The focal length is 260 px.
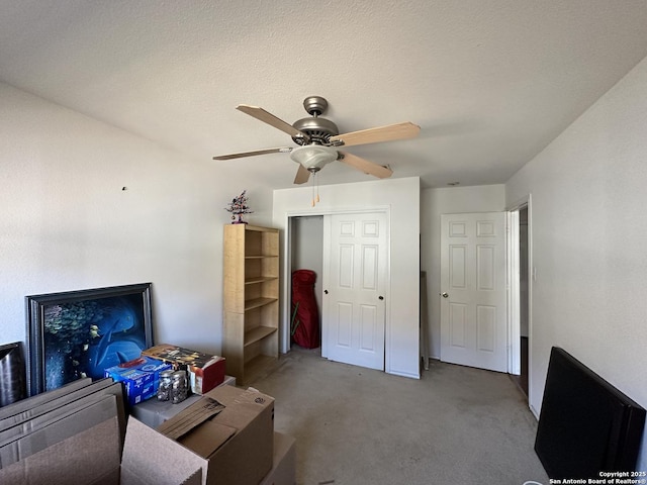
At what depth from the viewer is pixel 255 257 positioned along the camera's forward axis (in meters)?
3.13

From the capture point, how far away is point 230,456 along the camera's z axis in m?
1.11

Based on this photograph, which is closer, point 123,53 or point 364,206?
point 123,53

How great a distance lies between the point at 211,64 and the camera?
122cm

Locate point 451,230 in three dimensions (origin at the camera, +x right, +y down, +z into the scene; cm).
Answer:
(174, -16, 348)

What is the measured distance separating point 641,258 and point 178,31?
2.24 metres

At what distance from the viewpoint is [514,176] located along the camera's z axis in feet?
9.45

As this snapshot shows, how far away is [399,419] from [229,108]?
282 cm

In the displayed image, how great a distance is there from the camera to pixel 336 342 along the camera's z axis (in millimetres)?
3531

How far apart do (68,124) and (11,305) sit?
1.16 meters

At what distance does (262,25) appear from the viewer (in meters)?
1.01

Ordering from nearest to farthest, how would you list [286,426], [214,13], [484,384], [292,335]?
[214,13]
[286,426]
[484,384]
[292,335]

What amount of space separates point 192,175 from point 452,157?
8.22ft

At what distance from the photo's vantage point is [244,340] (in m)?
2.95

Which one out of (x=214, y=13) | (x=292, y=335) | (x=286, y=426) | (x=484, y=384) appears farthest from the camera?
(x=292, y=335)

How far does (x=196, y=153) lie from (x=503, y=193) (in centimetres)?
362

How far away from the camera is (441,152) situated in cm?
224

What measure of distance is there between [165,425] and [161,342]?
1277 millimetres

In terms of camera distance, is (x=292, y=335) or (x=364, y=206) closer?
(x=364, y=206)

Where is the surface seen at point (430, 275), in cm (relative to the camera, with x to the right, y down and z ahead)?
(151, 47, 362)

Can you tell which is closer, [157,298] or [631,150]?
[631,150]

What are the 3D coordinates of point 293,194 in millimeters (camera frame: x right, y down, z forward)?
(-430, -692, 3684)

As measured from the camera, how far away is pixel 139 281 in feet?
6.86
